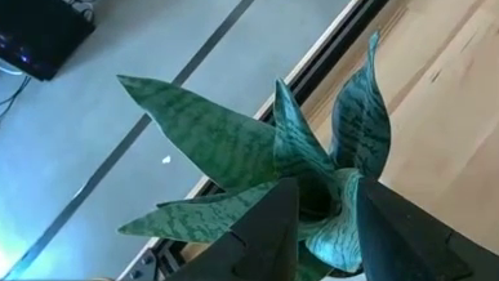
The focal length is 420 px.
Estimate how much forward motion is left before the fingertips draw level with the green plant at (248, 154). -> Looks like 141 millimetres.
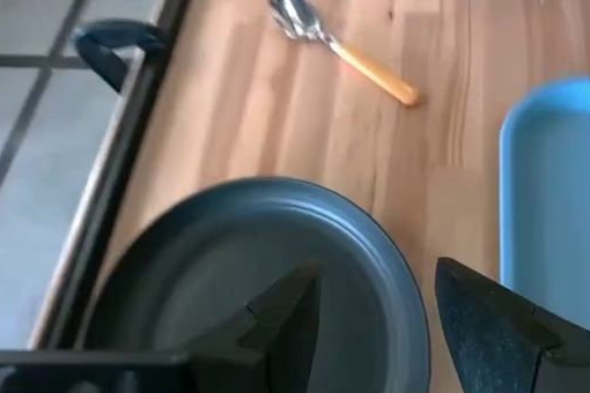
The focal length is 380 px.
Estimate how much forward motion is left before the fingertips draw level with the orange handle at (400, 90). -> Looks like 268 millimetres.
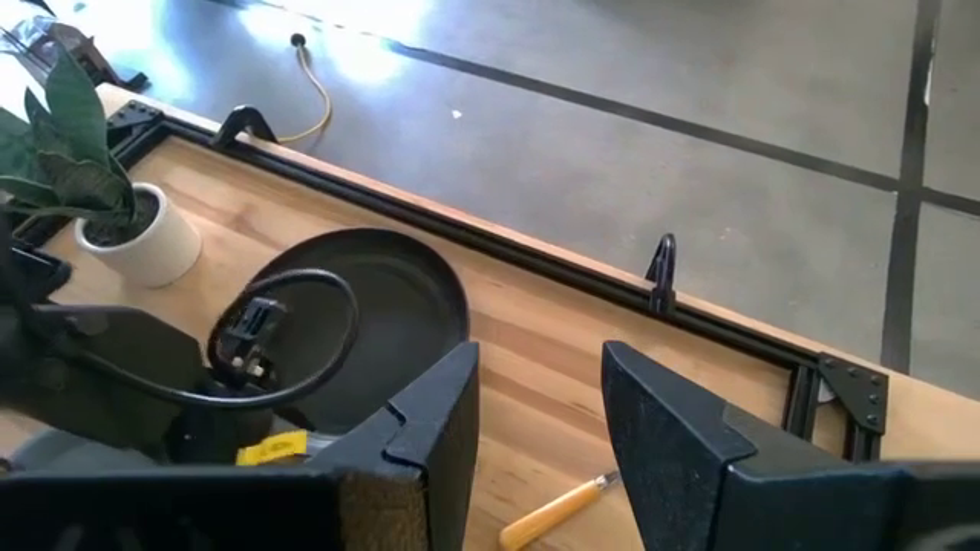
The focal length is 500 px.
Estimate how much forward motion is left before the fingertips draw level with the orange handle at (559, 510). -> Looks like 238 millimetres.
